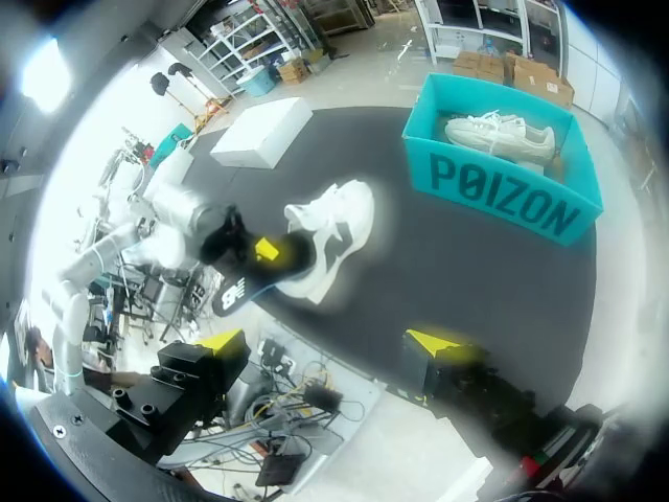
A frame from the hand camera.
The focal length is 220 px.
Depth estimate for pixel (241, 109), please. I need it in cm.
324.9 centimeters
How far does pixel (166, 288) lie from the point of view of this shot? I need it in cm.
163.8 centimeters
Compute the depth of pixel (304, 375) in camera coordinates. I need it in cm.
105.4 centimeters
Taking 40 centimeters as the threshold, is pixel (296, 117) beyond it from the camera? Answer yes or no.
yes
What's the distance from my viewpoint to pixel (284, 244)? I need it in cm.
40.7 centimeters
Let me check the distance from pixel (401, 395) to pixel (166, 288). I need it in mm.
2051 millimeters
